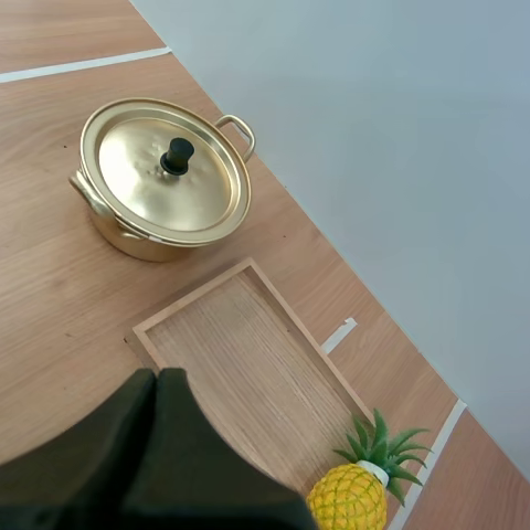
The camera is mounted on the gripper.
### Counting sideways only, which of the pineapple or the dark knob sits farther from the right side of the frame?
the dark knob

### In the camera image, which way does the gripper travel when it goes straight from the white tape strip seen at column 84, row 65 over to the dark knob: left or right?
right

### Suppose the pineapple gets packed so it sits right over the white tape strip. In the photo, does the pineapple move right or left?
left

